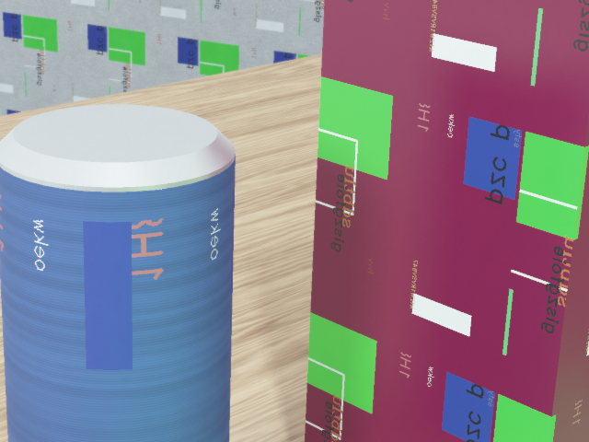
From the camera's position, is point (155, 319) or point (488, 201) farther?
point (488, 201)

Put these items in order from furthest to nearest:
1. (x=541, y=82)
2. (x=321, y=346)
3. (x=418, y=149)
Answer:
(x=321, y=346) > (x=418, y=149) > (x=541, y=82)

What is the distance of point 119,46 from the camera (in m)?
3.06

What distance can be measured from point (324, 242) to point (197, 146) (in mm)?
93

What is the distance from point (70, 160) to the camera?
26.3 cm

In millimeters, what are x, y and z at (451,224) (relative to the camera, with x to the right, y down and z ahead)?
(40, 1, 326)

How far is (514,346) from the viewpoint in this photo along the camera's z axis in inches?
12.61

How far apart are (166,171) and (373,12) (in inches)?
3.53

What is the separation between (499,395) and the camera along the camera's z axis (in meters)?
0.33

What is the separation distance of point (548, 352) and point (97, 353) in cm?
11.2

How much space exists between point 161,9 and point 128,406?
276.2 centimetres

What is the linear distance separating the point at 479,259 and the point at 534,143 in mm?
36

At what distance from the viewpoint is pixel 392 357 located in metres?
0.35

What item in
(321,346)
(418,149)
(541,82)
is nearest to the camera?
(541,82)

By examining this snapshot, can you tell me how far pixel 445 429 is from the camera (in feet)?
1.13

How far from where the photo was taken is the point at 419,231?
33.4cm

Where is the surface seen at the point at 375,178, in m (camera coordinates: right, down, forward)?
(0.022, -0.011, 0.340)

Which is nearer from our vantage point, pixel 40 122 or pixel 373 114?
pixel 40 122

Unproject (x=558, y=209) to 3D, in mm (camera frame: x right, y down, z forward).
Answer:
(62, -3, 302)

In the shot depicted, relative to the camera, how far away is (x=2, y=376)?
1.501 feet

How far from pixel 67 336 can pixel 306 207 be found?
0.37 m

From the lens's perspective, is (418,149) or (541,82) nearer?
(541,82)

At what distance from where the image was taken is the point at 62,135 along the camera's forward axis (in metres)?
0.28
